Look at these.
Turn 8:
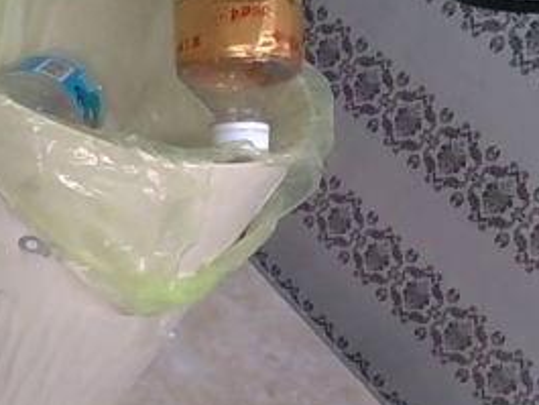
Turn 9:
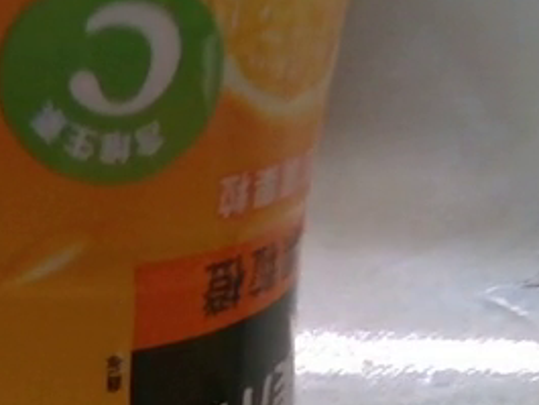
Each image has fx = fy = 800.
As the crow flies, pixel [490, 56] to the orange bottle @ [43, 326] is 8.4 centimetres.
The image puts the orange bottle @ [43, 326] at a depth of 6.2 centimetres.
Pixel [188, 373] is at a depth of 6.9 centimetres.
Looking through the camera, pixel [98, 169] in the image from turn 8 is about 34.2 centimetres away.
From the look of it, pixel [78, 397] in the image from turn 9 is 6.5 centimetres from the camera.
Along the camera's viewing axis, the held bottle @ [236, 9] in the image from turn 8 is 40.1 centimetres out.
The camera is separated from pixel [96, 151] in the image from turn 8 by 33.8 centimetres.
